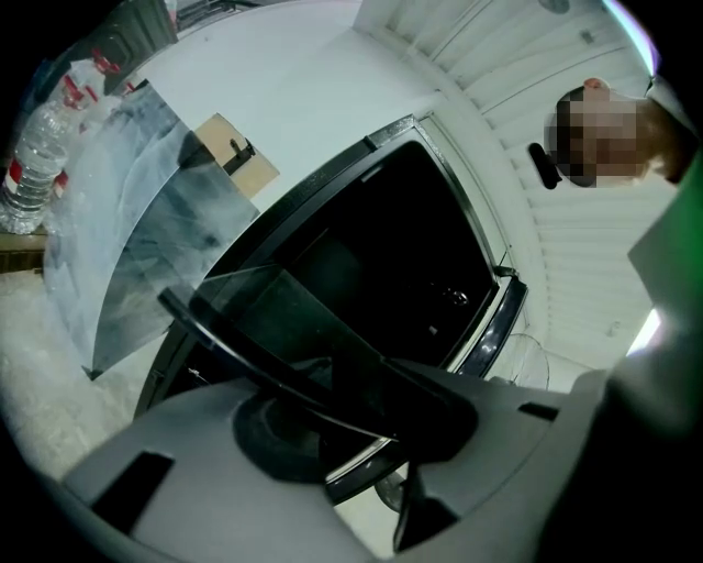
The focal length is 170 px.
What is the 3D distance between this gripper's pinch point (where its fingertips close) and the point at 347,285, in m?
0.39

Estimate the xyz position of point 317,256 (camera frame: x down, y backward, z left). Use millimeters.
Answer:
(-62, -462, 97)

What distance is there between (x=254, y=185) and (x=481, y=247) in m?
0.87

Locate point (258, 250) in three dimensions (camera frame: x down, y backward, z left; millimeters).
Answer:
(-27, -145, 89)

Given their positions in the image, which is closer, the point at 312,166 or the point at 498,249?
the point at 312,166

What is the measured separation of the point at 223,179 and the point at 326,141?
65.5 cm

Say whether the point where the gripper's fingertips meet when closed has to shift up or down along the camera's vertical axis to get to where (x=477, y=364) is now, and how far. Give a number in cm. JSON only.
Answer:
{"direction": "down", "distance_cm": 9.2}

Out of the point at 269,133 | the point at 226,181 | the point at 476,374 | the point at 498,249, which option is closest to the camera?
the point at 476,374

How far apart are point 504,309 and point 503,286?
57 mm

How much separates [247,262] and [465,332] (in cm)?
35.3

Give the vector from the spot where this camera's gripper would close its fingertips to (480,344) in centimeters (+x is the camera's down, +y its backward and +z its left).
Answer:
(6.2, -12.5, -21.6)

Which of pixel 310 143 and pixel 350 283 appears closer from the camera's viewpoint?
pixel 350 283

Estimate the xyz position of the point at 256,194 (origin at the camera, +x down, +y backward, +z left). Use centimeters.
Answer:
(-39.0, -65.3, 44.0)

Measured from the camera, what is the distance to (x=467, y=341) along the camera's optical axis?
262mm

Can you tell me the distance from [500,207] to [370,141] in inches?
82.48

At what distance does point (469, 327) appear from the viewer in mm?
267

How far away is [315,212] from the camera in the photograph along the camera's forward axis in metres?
0.16

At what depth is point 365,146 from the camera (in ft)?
0.54

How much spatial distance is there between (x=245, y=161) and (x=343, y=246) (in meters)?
0.64

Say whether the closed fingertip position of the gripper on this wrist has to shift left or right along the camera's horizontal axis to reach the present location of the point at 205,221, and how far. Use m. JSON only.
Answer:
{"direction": "left", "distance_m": 0.432}

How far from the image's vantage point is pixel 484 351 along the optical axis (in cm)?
22.5

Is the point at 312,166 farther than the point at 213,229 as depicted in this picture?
Yes

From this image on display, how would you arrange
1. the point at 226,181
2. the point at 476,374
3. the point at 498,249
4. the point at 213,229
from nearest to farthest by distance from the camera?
1. the point at 476,374
2. the point at 226,181
3. the point at 213,229
4. the point at 498,249

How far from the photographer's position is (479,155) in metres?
1.15

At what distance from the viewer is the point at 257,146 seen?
2.063ft

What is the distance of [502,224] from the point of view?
4.791 ft

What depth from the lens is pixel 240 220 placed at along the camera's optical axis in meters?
0.56
